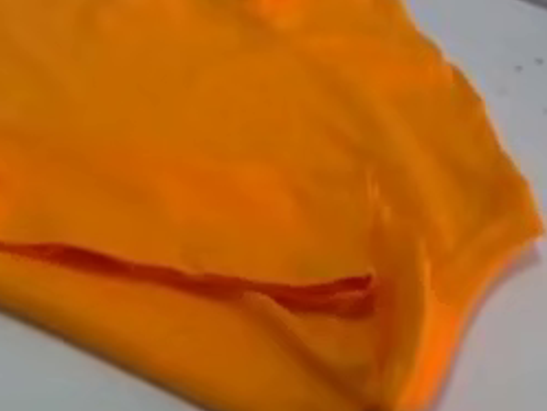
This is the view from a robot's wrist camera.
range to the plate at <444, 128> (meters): no plate visible
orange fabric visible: yep
